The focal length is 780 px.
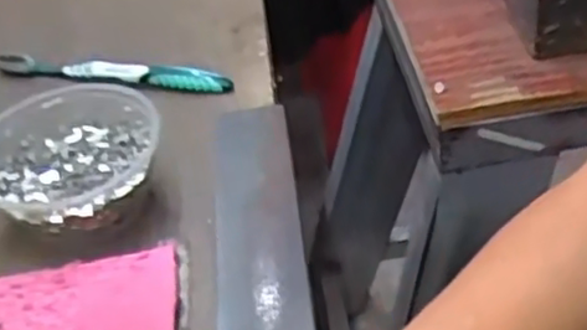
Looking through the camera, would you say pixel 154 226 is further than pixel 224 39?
No

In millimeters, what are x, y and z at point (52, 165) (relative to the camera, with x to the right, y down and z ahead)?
(-146, 0, 500)

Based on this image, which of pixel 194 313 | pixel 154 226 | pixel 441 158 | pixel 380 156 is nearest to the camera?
pixel 194 313

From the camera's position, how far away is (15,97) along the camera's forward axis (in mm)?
622

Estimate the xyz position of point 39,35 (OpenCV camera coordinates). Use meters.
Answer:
(-0.218, -0.113, 0.698)

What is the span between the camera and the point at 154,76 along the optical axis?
58.5 centimetres

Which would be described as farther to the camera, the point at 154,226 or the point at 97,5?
the point at 97,5

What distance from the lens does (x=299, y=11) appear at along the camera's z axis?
123.3 cm

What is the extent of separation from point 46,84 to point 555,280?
1.393 ft

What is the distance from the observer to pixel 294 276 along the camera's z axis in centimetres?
43.0

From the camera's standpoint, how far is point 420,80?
0.615 m

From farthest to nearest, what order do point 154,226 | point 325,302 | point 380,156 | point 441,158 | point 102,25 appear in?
1. point 325,302
2. point 380,156
3. point 102,25
4. point 441,158
5. point 154,226

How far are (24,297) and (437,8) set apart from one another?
433 millimetres

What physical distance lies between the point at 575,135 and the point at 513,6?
0.419 feet

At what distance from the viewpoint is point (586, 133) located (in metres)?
0.608

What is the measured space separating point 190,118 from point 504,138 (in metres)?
0.243

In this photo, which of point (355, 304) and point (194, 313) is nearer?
point (194, 313)

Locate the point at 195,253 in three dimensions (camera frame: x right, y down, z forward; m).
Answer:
(-0.055, 0.051, 0.461)

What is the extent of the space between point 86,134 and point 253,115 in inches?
4.22

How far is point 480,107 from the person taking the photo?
588 millimetres

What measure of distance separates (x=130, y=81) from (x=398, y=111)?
42.9 cm

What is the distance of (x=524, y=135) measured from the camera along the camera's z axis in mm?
605

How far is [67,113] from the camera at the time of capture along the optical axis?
19.95 inches
